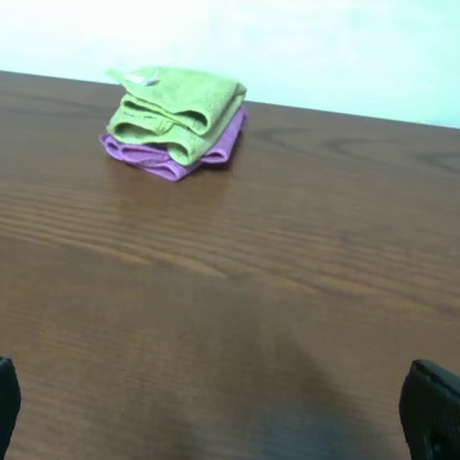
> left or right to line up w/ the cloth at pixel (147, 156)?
left
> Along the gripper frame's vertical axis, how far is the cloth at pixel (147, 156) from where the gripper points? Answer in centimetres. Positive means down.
5
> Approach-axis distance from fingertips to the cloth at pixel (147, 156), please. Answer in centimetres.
35
